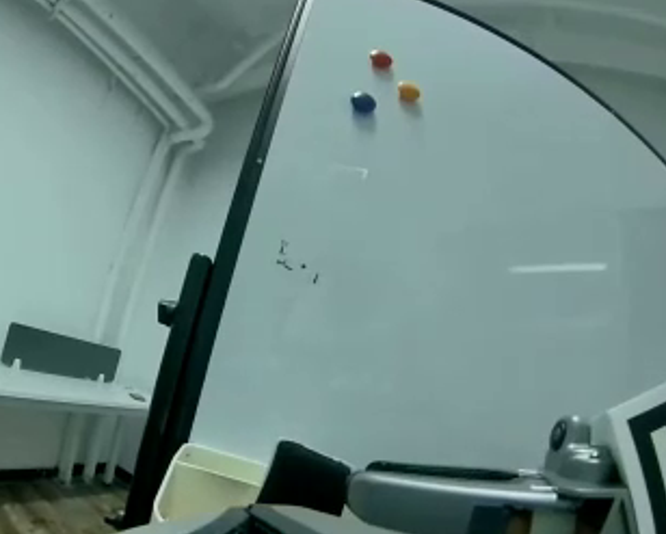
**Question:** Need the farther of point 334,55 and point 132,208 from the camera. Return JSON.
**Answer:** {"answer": "point 132,208"}

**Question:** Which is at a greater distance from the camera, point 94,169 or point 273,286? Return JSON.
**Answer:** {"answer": "point 94,169"}

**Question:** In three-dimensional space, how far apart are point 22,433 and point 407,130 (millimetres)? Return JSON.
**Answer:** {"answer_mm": 2352}

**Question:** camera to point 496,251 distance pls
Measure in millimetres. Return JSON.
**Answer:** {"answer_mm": 375}

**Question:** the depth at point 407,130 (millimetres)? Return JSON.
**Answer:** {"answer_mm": 398}

